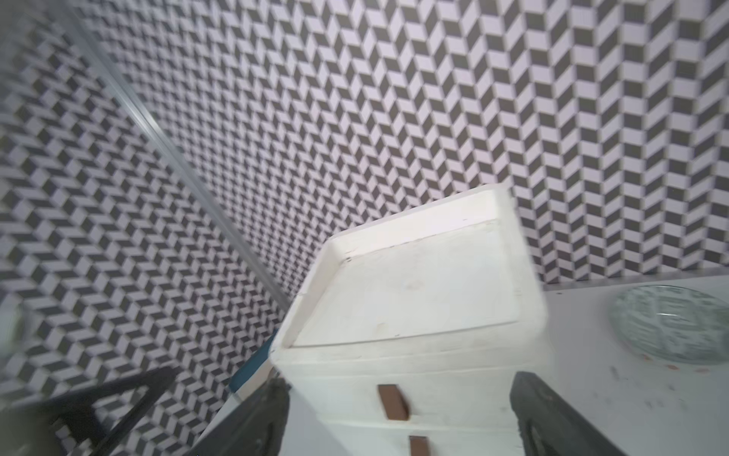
Lateral shift needed to align the end effector with the drawer at <365, 440>? -> 0.8 inches left.
How far ahead of the fingertips is the drawer at <365, 440>, measured along the gripper's pointing direction? -> 4.1 inches.
